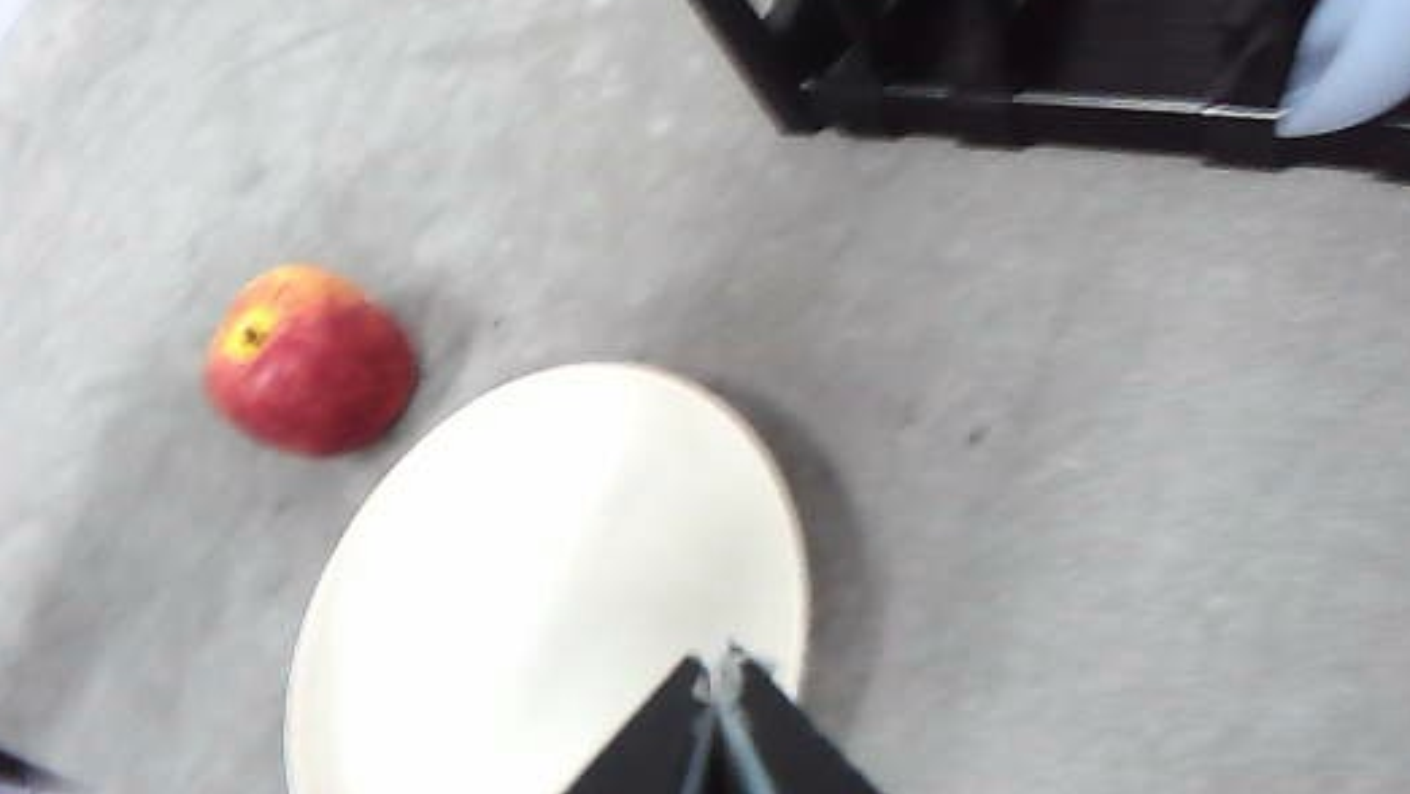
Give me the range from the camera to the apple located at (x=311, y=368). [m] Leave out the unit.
0.460

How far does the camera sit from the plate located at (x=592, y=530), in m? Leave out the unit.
0.436

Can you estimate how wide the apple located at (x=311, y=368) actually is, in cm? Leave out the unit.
7.4

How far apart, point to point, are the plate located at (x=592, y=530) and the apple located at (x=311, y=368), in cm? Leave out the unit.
12.6

